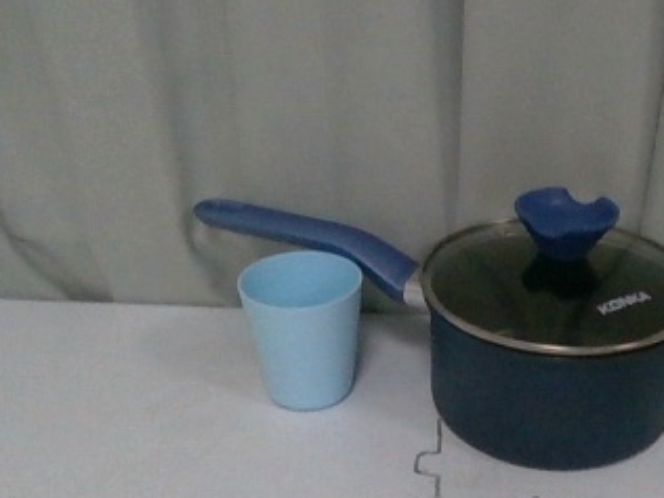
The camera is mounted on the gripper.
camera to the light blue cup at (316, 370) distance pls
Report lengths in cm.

Approx. 53.1 centimeters

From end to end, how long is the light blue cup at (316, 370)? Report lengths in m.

Approx. 0.105 meters

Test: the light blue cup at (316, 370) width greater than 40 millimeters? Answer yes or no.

Yes

